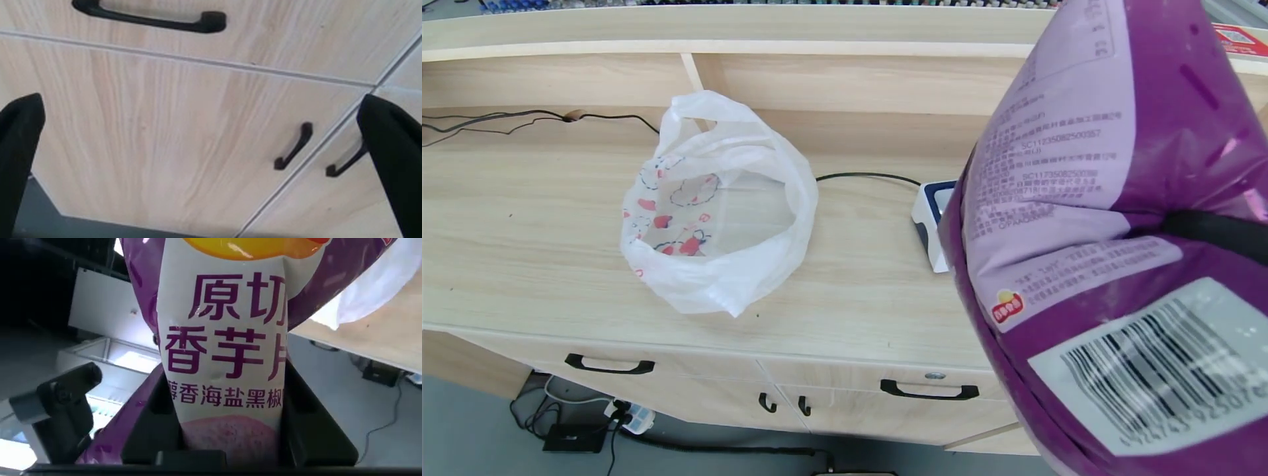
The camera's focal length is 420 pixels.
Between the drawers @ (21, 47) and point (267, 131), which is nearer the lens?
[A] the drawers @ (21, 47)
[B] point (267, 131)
A
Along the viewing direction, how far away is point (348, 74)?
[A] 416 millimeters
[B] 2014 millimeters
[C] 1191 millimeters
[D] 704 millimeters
A
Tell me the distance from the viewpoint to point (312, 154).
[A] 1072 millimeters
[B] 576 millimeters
B
